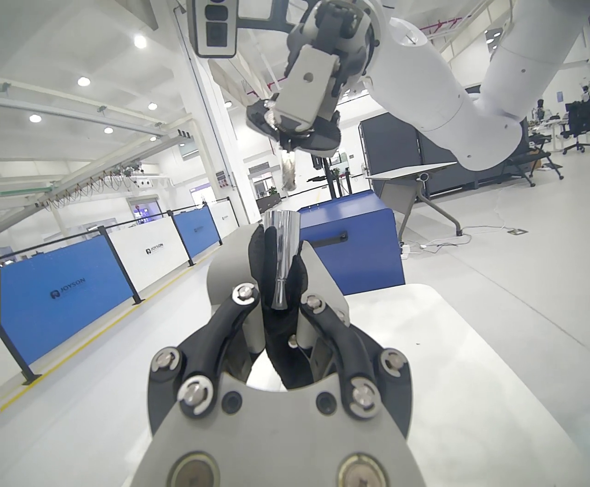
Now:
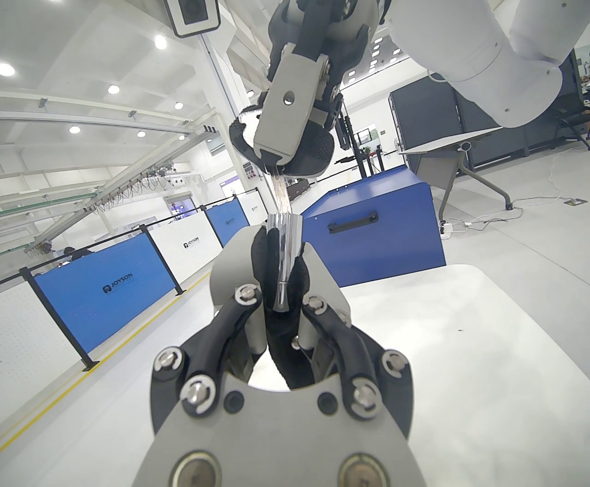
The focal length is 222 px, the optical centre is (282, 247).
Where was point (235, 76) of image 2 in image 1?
[215, 85]
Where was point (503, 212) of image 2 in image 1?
[454, 238]
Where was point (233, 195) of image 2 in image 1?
[203, 203]
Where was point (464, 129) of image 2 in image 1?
[423, 161]
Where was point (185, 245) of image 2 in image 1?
[147, 251]
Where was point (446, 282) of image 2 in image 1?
[406, 299]
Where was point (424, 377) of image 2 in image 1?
hidden
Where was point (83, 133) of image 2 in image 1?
[44, 123]
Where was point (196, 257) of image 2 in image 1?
[158, 264]
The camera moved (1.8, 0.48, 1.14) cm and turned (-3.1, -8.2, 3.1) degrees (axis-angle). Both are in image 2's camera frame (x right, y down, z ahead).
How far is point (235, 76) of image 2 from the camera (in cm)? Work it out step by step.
In image 1: (215, 85)
Lens distortion: too large to triangulate
Depth by eye ≈ 453.1 cm
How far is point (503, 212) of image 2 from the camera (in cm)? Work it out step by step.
In image 1: (454, 238)
Lens distortion: too large to triangulate
Depth by eye ≈ 189.6 cm
